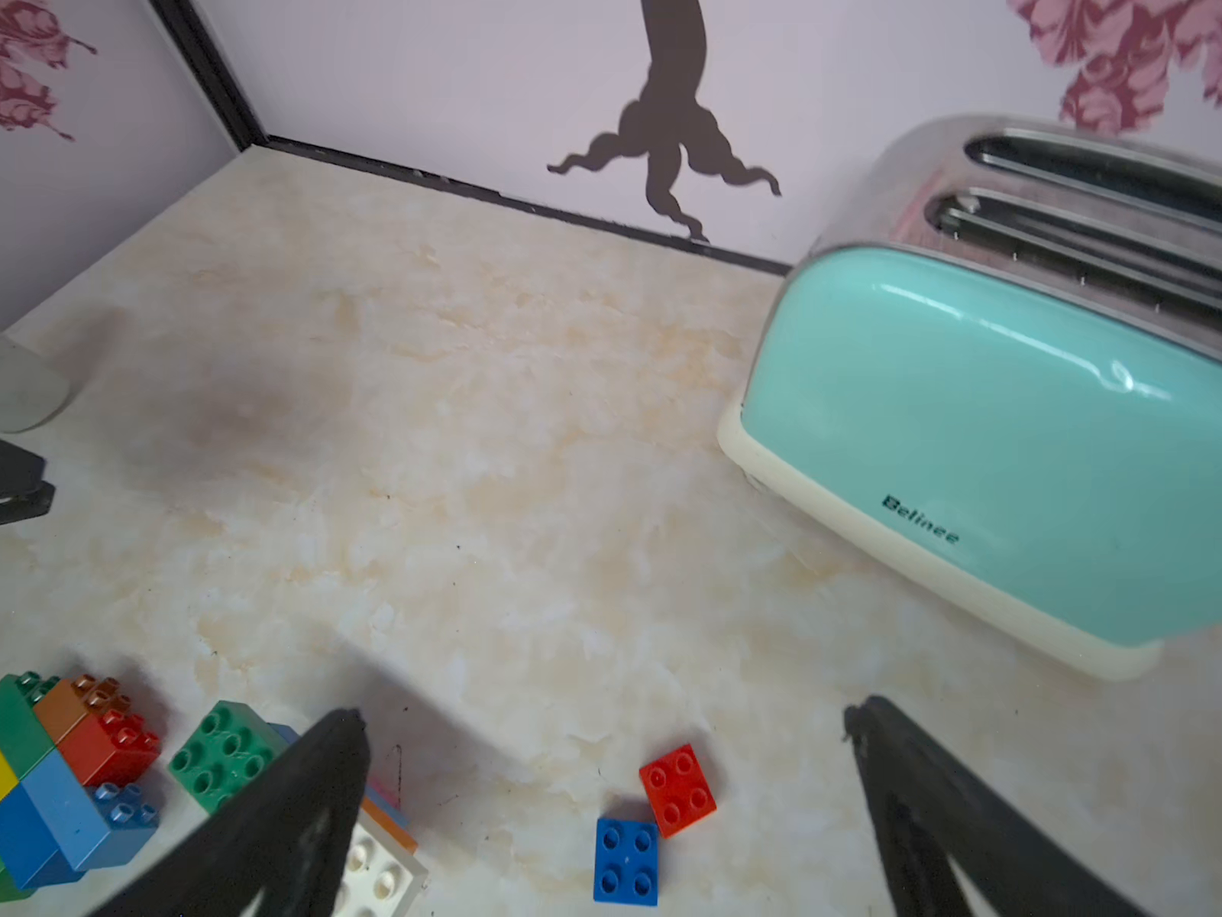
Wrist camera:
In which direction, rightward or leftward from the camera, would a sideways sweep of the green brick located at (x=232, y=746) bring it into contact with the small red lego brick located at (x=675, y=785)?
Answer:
Rightward.
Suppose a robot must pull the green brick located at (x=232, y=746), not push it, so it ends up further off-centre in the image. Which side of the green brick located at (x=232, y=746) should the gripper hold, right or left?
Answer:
Left.
